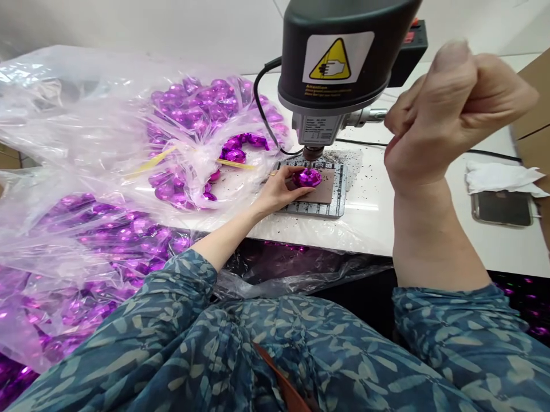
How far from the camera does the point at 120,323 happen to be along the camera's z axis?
0.571ft

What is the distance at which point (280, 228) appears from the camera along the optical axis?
1.334 feet

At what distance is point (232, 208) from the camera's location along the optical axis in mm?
397

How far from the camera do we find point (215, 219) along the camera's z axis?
40.8 cm

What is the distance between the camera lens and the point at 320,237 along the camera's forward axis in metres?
0.39

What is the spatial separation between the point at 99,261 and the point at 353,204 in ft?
1.72

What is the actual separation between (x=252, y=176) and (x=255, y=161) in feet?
0.31

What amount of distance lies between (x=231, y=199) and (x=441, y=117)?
339mm

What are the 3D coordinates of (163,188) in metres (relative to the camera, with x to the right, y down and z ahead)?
(-0.270, -0.056, 0.410)

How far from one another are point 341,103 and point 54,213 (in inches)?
24.14

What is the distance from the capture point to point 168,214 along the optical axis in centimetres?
41.9

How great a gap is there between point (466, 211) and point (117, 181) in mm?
702

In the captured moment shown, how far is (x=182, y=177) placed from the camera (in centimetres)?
38.3

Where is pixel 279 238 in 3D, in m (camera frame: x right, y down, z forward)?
(0.007, 0.093, 0.399)

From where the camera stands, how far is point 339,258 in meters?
0.51

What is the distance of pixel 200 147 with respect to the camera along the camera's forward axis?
40.1cm

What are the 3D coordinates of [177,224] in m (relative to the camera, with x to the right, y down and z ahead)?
(-0.241, 0.061, 0.423)
